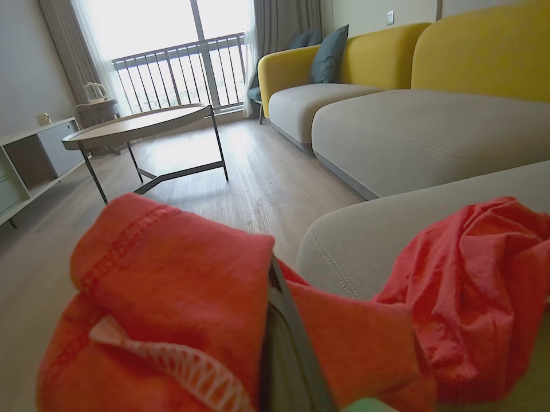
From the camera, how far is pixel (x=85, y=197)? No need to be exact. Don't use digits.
One hundred eighty-nine centimetres.
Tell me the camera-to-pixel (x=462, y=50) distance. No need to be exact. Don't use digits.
One hundred twenty-two centimetres.
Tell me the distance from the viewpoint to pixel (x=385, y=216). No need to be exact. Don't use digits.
Forty-six centimetres.
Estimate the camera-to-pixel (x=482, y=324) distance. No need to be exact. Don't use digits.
Twenty centimetres.
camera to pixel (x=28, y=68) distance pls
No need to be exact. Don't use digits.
Two hundred twenty centimetres.
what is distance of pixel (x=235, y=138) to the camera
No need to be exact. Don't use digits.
Two hundred sixty-two centimetres.
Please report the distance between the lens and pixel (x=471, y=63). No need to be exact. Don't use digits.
One hundred eighteen centimetres.
